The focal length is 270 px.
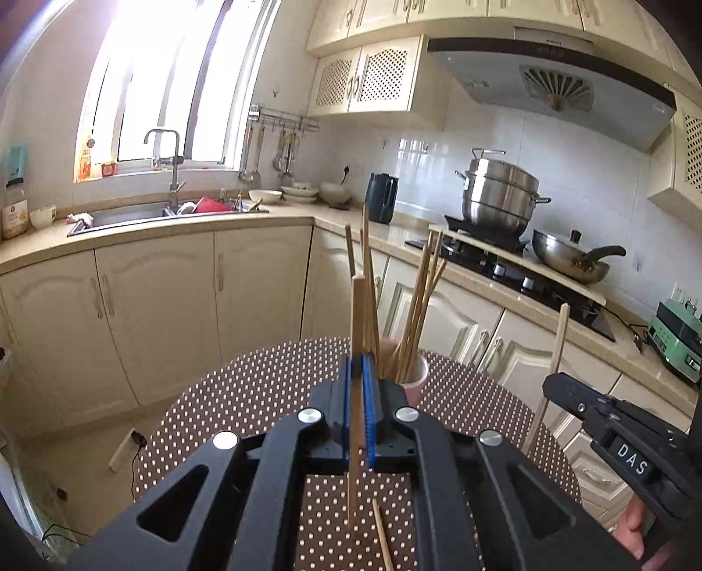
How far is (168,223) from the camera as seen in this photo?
696 millimetres

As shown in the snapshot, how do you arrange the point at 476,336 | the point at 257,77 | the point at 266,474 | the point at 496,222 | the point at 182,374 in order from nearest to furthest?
the point at 266,474 → the point at 476,336 → the point at 496,222 → the point at 182,374 → the point at 257,77

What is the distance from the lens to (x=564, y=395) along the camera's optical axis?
0.128 meters

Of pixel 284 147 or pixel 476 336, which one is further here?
pixel 284 147

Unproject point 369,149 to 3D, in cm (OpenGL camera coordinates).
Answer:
(10.1, 90.9, -154.1)

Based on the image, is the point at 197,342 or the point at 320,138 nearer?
the point at 197,342

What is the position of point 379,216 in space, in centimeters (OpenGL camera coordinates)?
(12.0, 35.7, -121.1)

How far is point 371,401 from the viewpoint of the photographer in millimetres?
87

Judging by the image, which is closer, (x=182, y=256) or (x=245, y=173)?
(x=182, y=256)

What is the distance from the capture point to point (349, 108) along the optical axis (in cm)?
118.8

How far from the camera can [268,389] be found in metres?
0.347

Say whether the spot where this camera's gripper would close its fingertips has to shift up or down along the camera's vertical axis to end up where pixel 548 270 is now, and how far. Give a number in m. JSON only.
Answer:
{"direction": "up", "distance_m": 0.105}

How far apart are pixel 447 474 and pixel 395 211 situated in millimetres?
1569

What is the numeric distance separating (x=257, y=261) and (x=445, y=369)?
81.0 centimetres

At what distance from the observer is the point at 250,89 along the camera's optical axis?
3.630 ft

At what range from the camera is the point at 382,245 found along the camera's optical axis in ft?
2.938

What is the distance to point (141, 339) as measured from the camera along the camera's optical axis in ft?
2.407

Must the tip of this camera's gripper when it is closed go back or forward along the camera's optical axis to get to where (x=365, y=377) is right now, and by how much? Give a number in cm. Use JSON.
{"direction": "back", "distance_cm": 2.7}

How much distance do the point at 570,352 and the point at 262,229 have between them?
1.084m

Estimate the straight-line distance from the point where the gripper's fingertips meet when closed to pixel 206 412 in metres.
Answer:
0.267

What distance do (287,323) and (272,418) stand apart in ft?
3.210

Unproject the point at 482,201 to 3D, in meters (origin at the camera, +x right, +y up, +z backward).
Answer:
(0.443, 0.315, -0.812)

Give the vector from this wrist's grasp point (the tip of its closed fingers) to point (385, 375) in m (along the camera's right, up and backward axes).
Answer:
(0.037, -0.059, -0.168)

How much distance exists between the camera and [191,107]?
992 mm

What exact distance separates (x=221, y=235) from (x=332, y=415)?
91.9cm

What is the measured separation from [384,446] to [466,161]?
1.413m

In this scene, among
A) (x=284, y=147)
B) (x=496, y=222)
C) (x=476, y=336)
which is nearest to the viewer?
(x=476, y=336)
